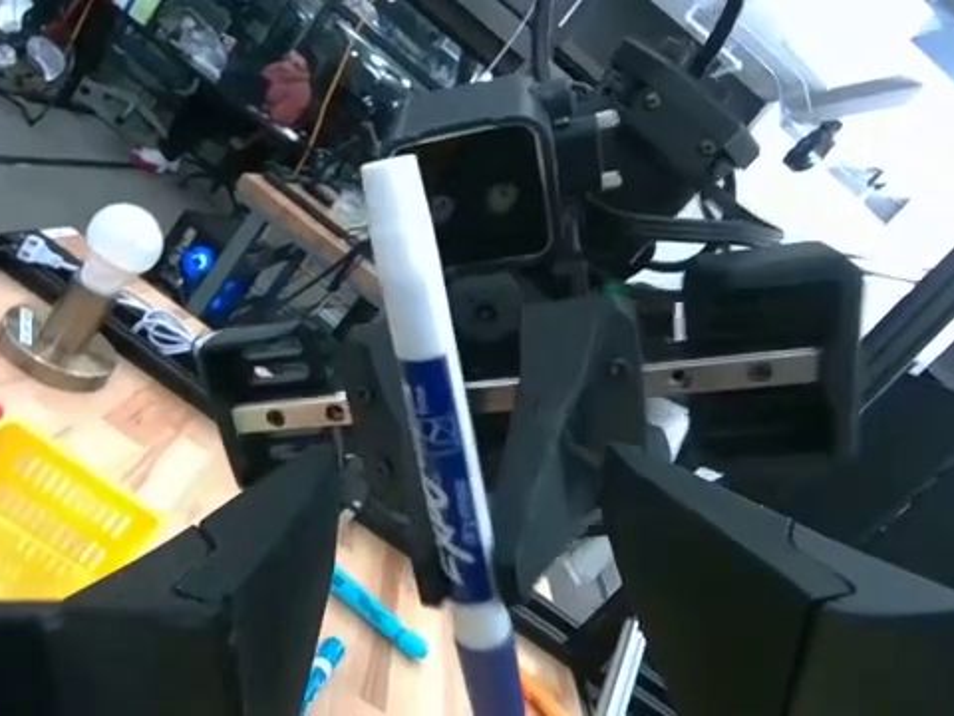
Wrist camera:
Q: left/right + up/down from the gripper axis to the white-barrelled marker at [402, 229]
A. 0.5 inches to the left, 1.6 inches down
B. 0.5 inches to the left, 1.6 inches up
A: B. 0.5 inches to the left, 1.6 inches up
